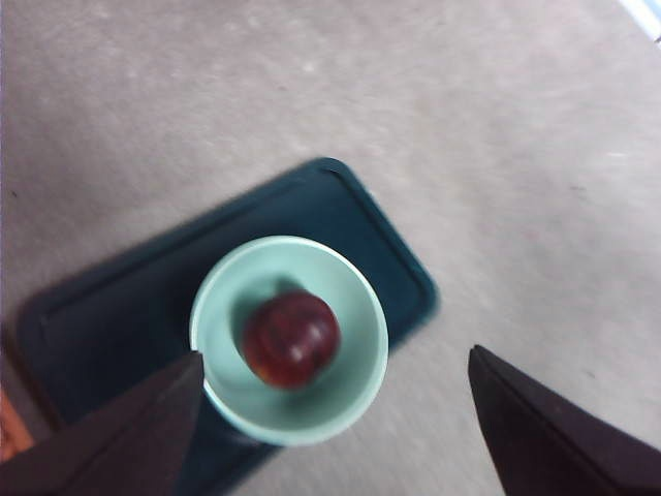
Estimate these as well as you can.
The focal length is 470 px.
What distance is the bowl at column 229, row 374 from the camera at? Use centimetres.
31 centimetres
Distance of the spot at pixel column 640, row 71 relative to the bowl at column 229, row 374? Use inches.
26 inches
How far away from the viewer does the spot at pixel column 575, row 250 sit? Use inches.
19 inches
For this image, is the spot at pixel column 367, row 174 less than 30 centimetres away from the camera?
no
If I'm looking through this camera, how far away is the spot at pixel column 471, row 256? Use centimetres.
42 centimetres
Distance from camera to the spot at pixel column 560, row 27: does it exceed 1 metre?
no
